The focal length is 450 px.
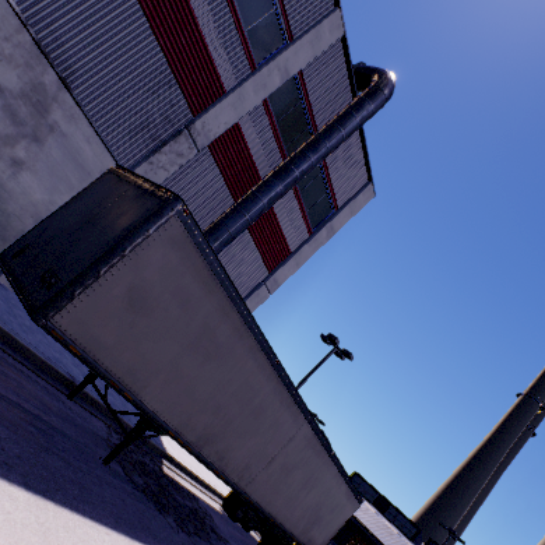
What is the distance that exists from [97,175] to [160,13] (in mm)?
4925

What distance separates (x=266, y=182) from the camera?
16.1m

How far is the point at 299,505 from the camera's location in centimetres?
1391

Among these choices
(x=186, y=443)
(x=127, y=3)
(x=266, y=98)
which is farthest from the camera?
(x=266, y=98)

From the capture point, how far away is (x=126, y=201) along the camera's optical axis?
7.51 metres

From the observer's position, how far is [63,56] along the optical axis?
11.7m

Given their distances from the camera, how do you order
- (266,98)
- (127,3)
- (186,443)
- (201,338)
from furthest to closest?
(266,98) → (127,3) → (186,443) → (201,338)

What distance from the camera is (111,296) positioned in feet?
22.4

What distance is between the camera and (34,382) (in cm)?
856

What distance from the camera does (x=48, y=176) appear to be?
12.5 metres

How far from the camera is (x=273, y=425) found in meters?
11.2

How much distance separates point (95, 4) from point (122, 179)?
6645 millimetres

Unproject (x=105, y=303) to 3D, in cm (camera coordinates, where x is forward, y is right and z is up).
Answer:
(680, -262, -50)

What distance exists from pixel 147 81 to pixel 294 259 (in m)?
10.2

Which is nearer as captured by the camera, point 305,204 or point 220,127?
point 220,127

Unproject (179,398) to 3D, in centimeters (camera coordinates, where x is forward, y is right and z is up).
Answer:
(864, -186, -252)

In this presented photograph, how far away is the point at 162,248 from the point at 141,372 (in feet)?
7.70

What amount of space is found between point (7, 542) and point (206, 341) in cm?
494

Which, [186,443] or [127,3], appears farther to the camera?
[127,3]

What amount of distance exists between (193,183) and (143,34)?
4822mm

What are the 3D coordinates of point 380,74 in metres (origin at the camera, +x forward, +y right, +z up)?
(18.35, 4.18, 7.73)

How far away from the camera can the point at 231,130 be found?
16105 millimetres

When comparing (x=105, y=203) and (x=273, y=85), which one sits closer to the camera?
(x=105, y=203)
